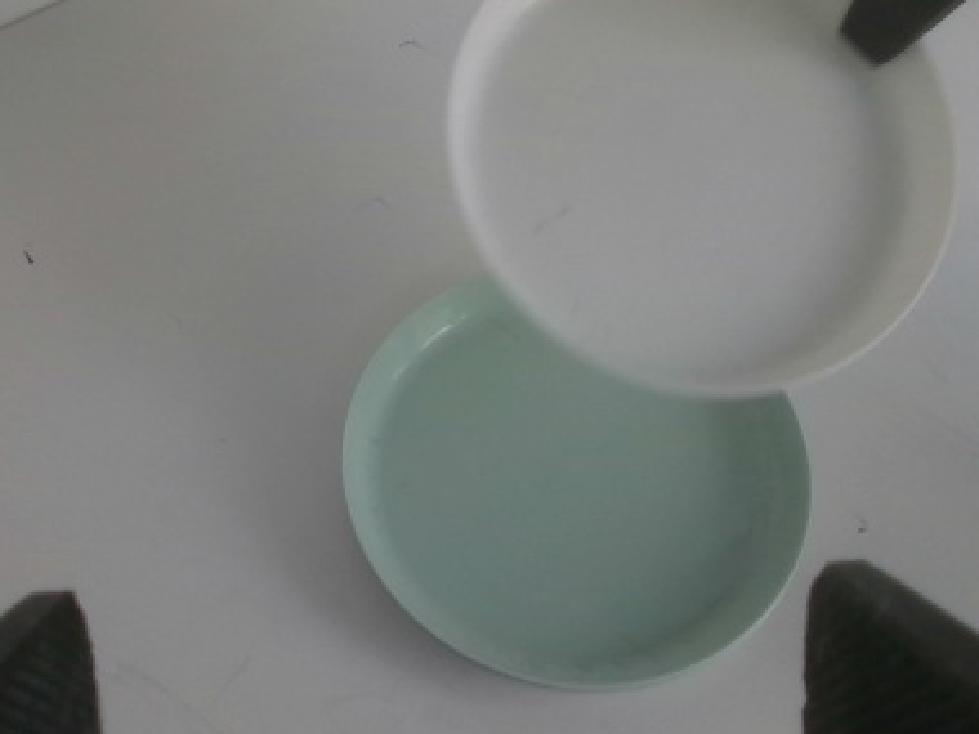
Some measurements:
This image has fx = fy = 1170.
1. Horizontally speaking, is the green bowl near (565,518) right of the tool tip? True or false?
true
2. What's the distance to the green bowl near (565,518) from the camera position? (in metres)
0.488 m
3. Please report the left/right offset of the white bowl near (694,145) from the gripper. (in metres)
0.093 m to the right
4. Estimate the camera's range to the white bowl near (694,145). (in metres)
0.413 m
